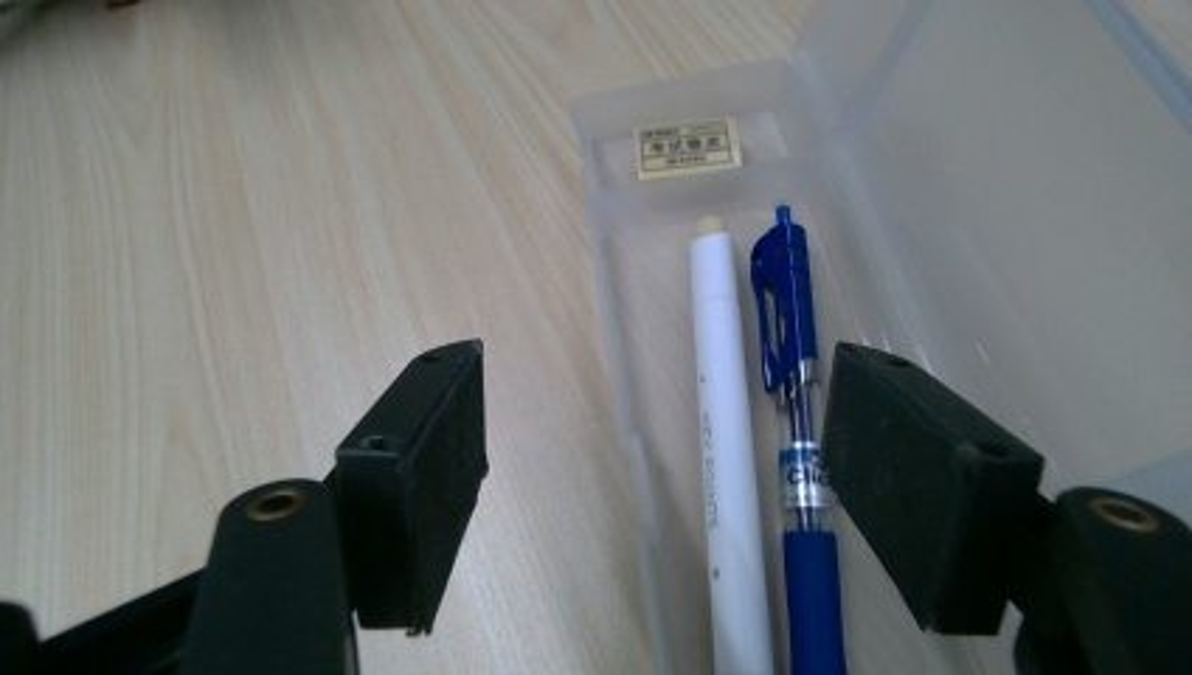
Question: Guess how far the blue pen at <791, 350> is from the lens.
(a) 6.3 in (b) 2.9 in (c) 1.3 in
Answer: a

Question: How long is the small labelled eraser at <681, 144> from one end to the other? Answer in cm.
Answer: 3.1 cm.

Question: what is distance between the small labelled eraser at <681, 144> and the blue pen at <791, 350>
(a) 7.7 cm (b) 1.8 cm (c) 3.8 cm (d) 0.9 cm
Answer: a

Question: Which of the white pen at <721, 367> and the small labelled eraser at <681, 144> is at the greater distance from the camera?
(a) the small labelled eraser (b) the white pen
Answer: a

